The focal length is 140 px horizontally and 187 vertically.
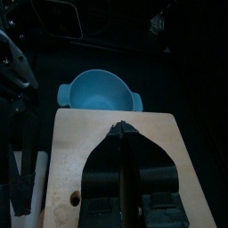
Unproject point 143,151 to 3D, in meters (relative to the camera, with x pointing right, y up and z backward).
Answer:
(0.019, -0.018, -0.089)

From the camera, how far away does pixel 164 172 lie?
7.3 cm

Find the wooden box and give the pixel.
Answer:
(89, 147)

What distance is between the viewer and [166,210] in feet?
0.22

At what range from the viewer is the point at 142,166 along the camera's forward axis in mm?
76

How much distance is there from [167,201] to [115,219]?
27 mm

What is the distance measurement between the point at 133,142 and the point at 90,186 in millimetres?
40

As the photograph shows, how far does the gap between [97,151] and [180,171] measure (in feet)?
0.34

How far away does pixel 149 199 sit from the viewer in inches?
2.79

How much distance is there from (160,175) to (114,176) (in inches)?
0.93

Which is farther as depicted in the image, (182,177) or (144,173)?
(182,177)

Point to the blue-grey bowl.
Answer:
(98, 92)

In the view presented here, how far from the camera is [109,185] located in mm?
71

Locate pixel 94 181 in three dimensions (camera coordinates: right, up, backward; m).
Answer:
(-0.010, -0.026, -0.072)

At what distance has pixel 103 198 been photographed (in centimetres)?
7.2

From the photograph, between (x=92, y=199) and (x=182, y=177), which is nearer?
(x=92, y=199)

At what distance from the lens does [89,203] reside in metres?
0.07

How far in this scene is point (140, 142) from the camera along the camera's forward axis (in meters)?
0.10
